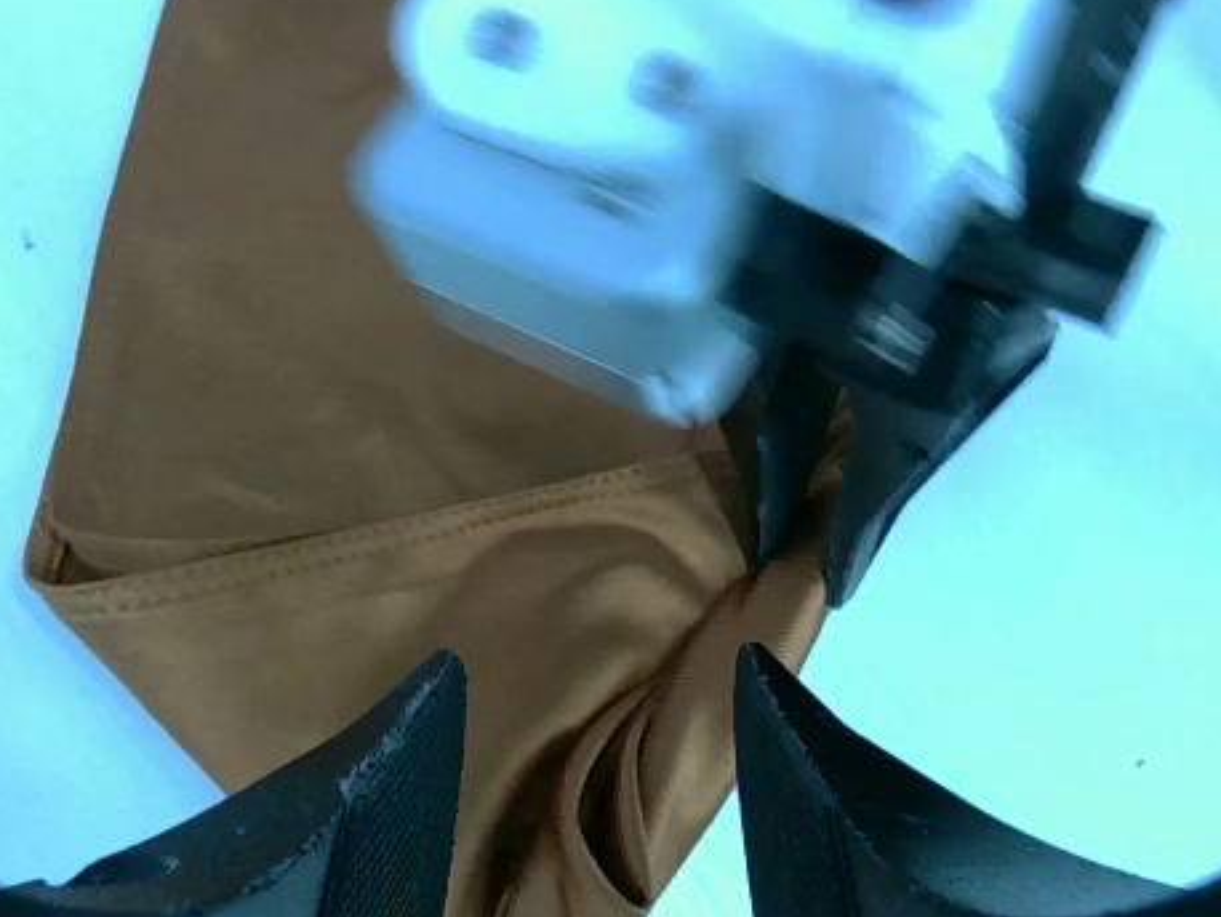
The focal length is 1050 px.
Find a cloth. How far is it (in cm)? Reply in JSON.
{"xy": [310, 494], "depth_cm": 24.5}
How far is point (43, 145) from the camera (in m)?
0.252
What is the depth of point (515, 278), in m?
0.105
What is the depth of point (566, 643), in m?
0.249
